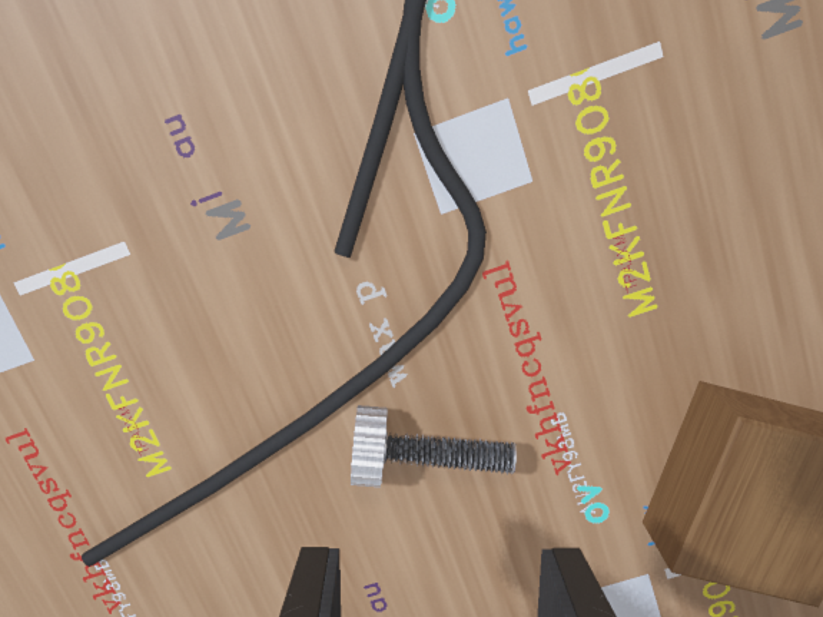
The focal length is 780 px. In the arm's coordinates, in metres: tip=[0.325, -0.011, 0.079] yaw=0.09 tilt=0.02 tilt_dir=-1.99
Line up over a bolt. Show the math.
Bolt: pixel (420, 450)
Spot straight below the gripper: (428, 436)
Gap right in the image: about -0.002 m
Gap up in the image: about -0.003 m
Image right, in the arm's axes = (cos(yaw), sin(yaw)) = (cos(0.09), sin(0.09)) = (0.996, 0.090)
Image up, in the arm's axes = (-sin(yaw), cos(yaw)) = (-0.090, 0.996)
Move = gap right * image right + gap up * image up = -0.002 * (0.996, 0.090) + (-0.003) * (-0.090, 0.996) = (-0.002, -0.003) m
Target = tip + move = (0.325, -0.011) + (-0.002, -0.003) = (0.323, -0.014) m
Length of the move = sqrt((-0.002)^2 + (-0.003)^2) = 0.004 m
Lined up before the move (within 0.02 m)? 0.004 < 0.02, so yes
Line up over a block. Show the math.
Block: pixel (763, 494)
Spot straight below the gripper: (428, 436)
Gap right in the image: about 0.092 m
Gap up in the image: about -0.007 m
Image right, in the arm's axes = (cos(yaw), sin(yaw)) = (cos(0.09), sin(0.09)) = (0.996, 0.090)
Image up, in the arm's axes = (-sin(yaw), cos(yaw)) = (-0.090, 0.996)
Move = gap right * image right + gap up * image up = 0.092 * (0.996, 0.090) + (-0.007) * (-0.090, 0.996) = (0.092, 0.001) m
Target = tip + move = (0.325, -0.011) + (0.092, 0.001) = (0.417, -0.010) m
Length of the move = sqrt(0.092^2 + 0.001^2) = 0.092 m
Lined up before the move (within 0.02 m)? 0.092 >= 0.02, so no
